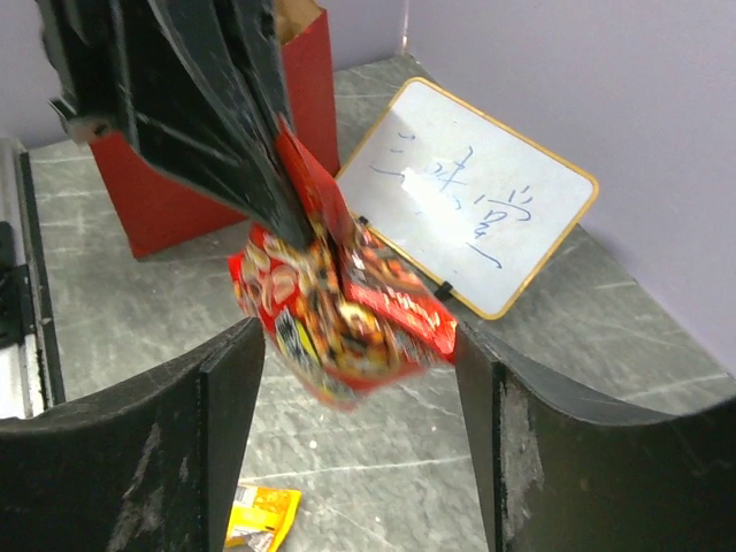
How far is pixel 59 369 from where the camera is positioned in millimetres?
511

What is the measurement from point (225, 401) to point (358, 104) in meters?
0.788

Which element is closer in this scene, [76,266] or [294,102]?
[294,102]

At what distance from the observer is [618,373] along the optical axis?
0.542 m

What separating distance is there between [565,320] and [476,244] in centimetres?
15.3

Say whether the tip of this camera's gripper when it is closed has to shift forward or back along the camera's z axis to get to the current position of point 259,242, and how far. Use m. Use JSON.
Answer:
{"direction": "forward", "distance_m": 0.047}

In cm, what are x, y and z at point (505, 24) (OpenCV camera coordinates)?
(19.4, -37.3, 67.4)

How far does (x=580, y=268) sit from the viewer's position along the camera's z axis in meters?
0.630

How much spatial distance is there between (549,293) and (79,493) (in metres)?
0.608

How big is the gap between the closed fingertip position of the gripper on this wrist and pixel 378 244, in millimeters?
39

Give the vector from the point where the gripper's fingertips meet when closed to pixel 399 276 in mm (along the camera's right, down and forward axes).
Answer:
(12, -15, 20)

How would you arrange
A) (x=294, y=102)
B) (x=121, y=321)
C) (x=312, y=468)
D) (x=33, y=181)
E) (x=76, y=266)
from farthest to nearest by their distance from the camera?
(x=33, y=181) → (x=76, y=266) → (x=121, y=321) → (x=294, y=102) → (x=312, y=468)

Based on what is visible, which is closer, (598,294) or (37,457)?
(37,457)

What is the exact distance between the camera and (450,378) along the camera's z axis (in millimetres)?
527

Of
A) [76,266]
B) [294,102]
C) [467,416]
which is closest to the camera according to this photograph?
[467,416]

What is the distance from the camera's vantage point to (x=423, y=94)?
62.0 centimetres

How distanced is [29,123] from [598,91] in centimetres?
85.4

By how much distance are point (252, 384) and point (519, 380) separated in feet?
0.254

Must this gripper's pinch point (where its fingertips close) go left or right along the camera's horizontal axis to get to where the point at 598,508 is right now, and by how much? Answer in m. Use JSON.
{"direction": "right", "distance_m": 0.034}

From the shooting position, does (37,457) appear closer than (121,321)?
Yes

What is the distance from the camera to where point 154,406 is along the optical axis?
0.242ft

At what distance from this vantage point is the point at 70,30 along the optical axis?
155 millimetres

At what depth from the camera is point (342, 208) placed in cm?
16.7

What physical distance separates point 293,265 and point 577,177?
18.07 inches

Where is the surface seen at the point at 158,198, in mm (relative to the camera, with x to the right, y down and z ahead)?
(-253, -86, 520)

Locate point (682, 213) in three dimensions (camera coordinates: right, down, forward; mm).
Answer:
(366, -71, 536)

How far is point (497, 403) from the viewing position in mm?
102
